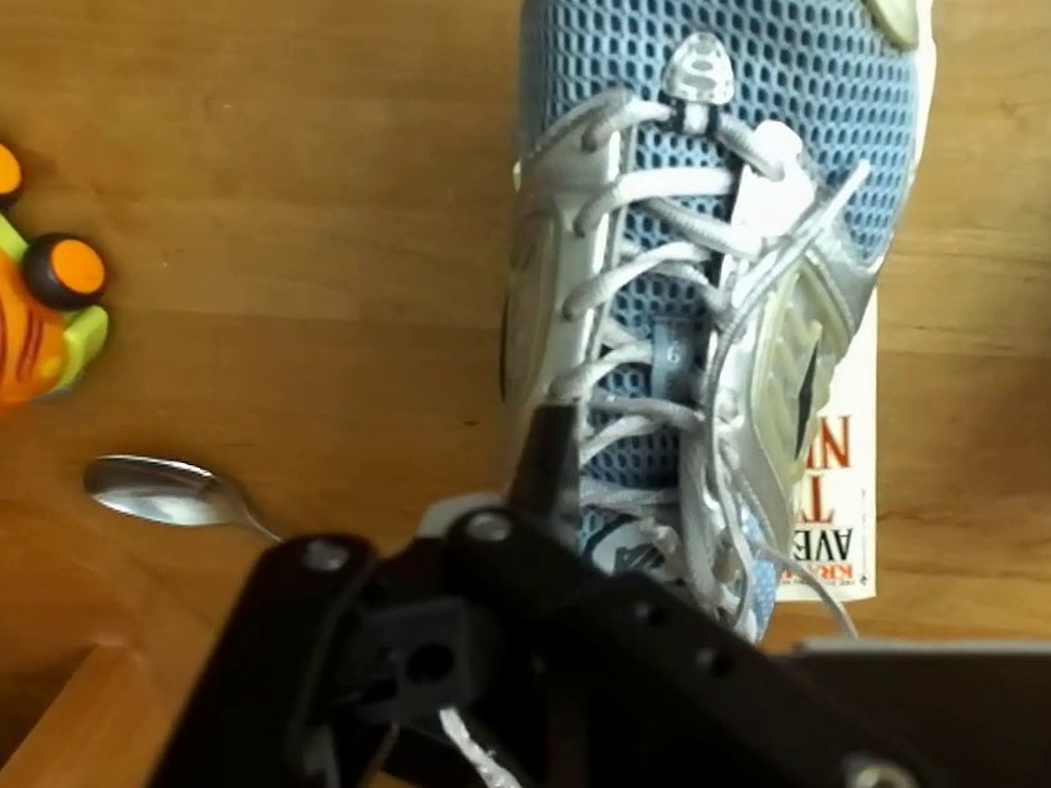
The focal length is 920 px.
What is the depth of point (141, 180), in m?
0.336
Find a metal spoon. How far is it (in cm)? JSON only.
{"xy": [165, 492], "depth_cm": 39.4}
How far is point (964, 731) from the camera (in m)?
0.085
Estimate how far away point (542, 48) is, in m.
0.194
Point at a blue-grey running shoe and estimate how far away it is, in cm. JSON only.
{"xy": [731, 45], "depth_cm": 19.0}
